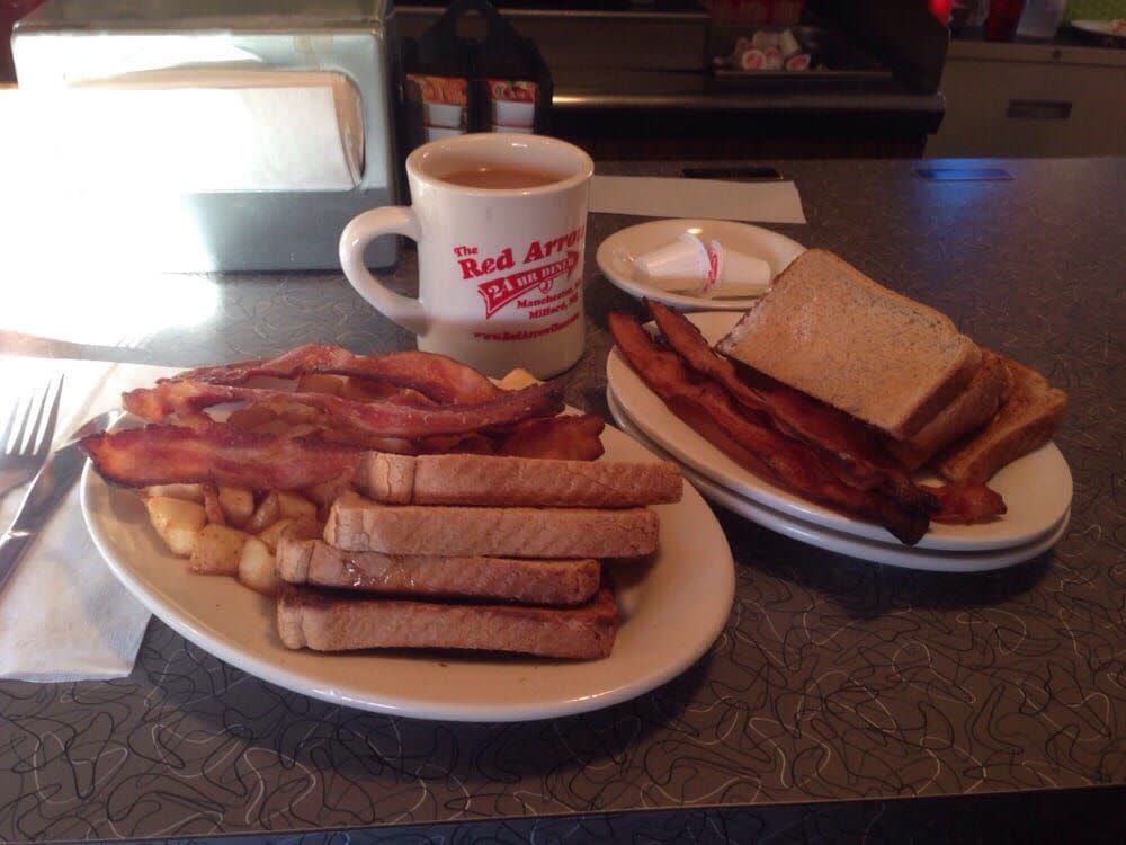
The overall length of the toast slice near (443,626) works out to 11.2 centimetres.
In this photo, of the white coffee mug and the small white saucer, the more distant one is the small white saucer.
